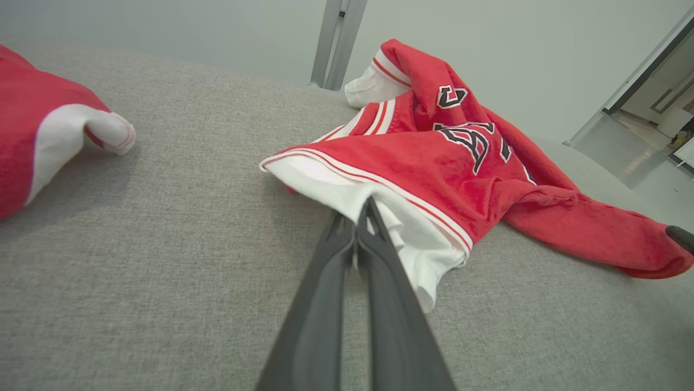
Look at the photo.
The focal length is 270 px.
Depth of the spot at pixel (210, 317) from the viewer? In cm, please.
12.4
The spot at pixel (211, 288) to the spot at pixel (481, 19), how far? In cm, please.
77.3
I want to know how far the garment at (433, 163) is from the camera. In cm, please.
20.1
If you measured straight from the spot at pixel (210, 317) to the garment at (433, 163) with a ruler, what would you get? In cm, please.
17.1
Depth reading at the spot at pixel (447, 309)? In cm, please.
16.3
